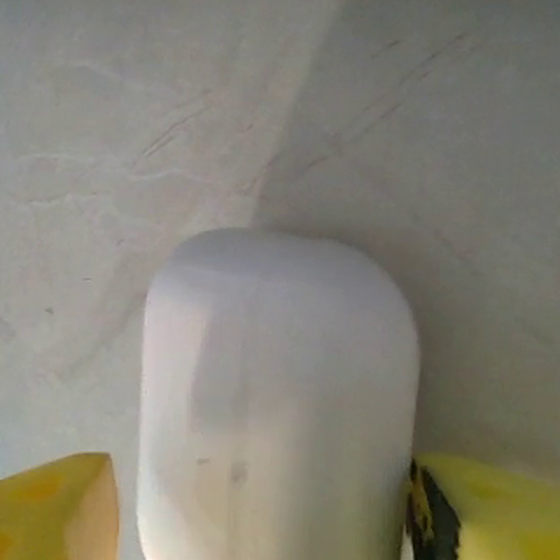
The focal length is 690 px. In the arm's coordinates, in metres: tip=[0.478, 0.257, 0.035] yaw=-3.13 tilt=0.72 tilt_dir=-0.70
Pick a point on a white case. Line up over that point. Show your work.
White case: pixel (277, 403)
Spot straight below the gripper: (261, 489)
Error right in the picture: about 0.007 m
Error up in the picture: about 0.014 m
Picture right, in the arm's axes = (cos(yaw), sin(yaw)) = (cos(-3.13), sin(-3.13)) = (-1.000, -0.012)
Picture up, in the arm's axes = (-sin(yaw), cos(yaw)) = (0.012, -1.000)
Move = error right * picture right + error up * picture up = 0.007 * (-1.000, -0.012) + 0.014 * (0.012, -1.000) = (-0.007, -0.014) m
Target = tip + move = (0.478, 0.257) + (-0.007, -0.014) = (0.471, 0.243) m
Distance to move = sqrt((-0.007)^2 + (-0.014)^2) = 0.016 m
Lined up before moving (within 0.02 m)? 0.016 < 0.02, so yes
